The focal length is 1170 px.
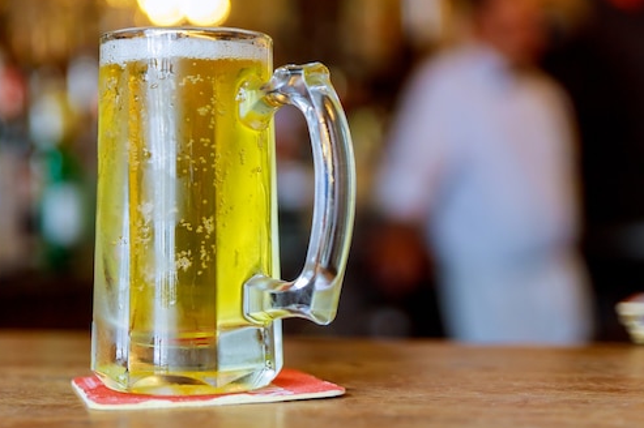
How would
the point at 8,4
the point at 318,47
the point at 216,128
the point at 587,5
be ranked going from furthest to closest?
the point at 587,5 → the point at 318,47 → the point at 8,4 → the point at 216,128

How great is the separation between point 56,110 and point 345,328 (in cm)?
153

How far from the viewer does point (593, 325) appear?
5.34 m

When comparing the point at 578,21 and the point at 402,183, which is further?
the point at 578,21

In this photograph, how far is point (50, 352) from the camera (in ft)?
3.26

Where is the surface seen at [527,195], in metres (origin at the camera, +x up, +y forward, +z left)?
(0.06, 3.56, -0.62)

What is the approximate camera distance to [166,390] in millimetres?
701

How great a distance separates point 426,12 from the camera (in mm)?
5883

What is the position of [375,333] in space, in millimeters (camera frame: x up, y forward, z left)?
(-429, 4202, -192)

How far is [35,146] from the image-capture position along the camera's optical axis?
2939mm

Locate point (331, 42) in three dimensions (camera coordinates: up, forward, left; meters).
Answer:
(0.76, 5.16, -0.04)

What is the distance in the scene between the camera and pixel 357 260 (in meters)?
4.21

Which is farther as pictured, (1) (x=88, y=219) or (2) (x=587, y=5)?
(2) (x=587, y=5)

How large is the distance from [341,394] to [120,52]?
253 mm

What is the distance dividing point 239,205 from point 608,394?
250 millimetres

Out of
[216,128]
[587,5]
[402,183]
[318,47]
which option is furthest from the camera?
[587,5]

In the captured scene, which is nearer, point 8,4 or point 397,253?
point 8,4

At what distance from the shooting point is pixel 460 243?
364cm

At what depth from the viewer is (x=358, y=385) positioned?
0.75 meters

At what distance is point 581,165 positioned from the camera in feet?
22.5

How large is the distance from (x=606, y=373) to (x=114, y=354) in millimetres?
343

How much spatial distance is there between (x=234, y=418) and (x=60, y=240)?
7.65ft

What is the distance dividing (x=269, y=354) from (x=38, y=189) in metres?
2.23
